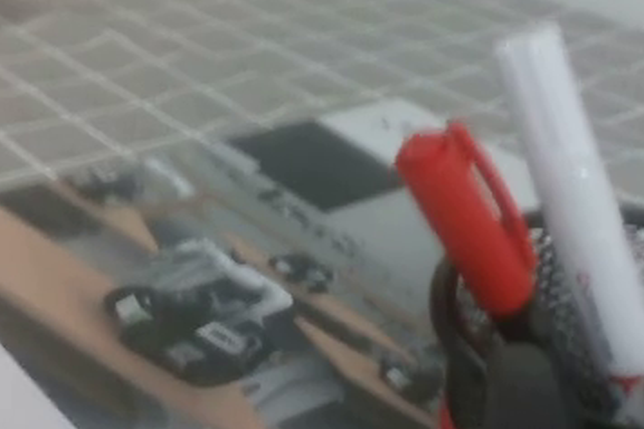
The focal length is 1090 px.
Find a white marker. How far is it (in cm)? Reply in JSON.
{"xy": [565, 198], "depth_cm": 22.2}
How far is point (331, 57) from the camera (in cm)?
63.8
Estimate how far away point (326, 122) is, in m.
0.486
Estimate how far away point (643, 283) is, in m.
0.245
